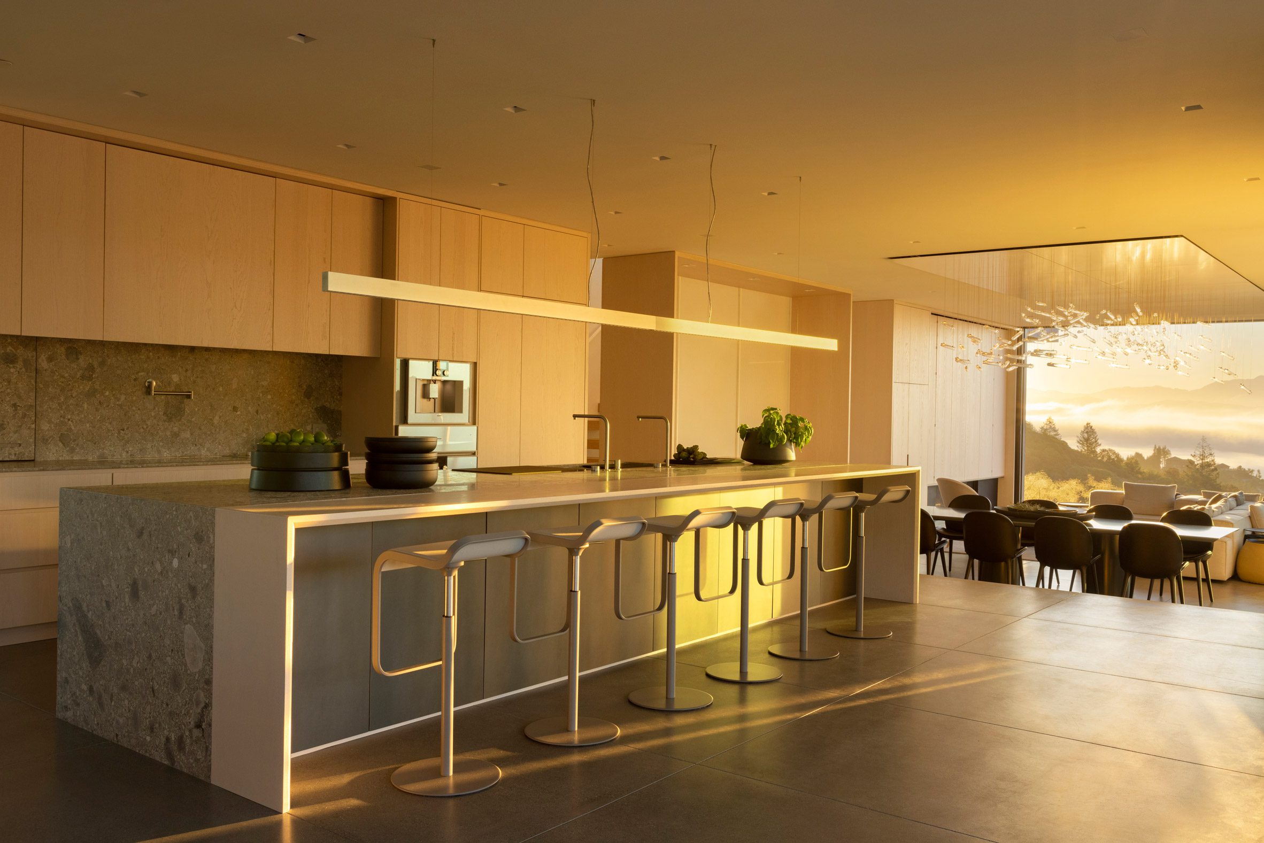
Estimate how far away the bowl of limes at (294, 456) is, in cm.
355.7
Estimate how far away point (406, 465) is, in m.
3.79
